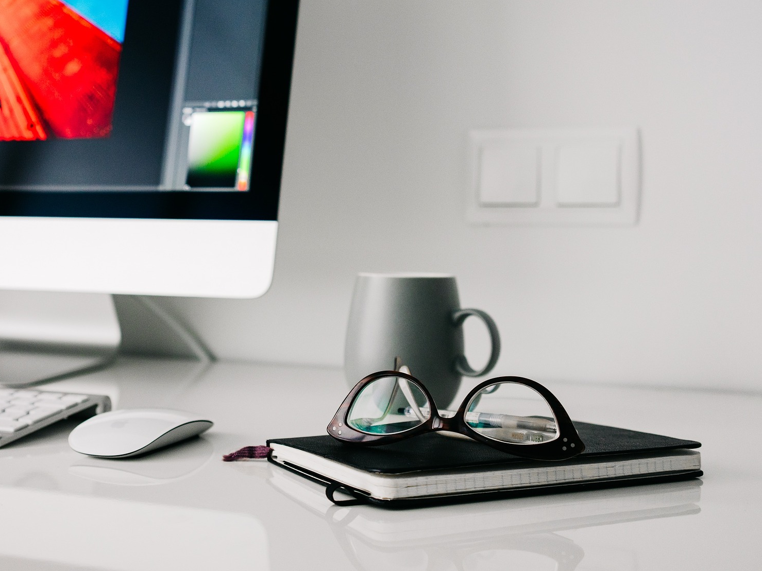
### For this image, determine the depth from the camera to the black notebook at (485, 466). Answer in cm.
48.4 centimetres

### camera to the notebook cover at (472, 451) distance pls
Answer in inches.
19.8 inches

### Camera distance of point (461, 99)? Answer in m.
0.898 metres

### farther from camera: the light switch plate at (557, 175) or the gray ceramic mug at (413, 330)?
the light switch plate

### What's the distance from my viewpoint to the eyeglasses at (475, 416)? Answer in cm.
51.5 centimetres

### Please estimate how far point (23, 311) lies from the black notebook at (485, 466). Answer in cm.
54.7 centimetres

